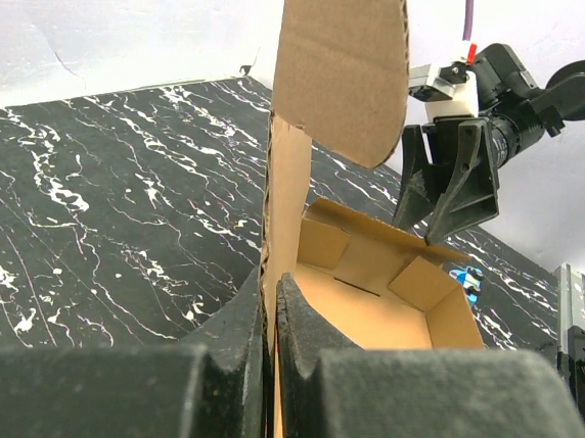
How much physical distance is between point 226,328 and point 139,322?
0.268 metres

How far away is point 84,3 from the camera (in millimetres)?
515

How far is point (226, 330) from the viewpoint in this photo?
87mm

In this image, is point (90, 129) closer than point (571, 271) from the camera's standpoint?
Yes

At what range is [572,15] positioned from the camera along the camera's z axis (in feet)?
2.022

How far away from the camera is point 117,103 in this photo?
0.575 m

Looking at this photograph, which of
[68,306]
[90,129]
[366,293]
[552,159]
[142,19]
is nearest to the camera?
[68,306]

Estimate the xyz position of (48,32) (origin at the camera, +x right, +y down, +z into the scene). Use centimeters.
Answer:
(-30.7, -23.6, 49.5)

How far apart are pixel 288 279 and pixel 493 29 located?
0.712m

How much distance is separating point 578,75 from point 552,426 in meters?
0.470

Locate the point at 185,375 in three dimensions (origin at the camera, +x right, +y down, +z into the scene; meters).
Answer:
(-0.009, 0.013, 0.032)

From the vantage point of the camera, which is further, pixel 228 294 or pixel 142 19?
pixel 142 19

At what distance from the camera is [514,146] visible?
1.419 ft

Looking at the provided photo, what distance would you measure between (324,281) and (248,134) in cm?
31.6

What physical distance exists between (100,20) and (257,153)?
283 millimetres

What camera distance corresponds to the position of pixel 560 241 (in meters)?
0.722

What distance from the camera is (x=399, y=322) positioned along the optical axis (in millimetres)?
444

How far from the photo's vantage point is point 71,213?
0.383 m

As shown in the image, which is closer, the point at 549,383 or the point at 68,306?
the point at 549,383

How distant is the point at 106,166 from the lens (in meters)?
0.458

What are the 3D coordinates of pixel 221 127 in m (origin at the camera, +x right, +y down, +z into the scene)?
(-0.114, -0.147, 0.642)

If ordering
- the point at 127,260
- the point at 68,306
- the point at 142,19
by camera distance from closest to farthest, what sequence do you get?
the point at 68,306 → the point at 127,260 → the point at 142,19

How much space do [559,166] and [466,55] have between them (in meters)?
0.397
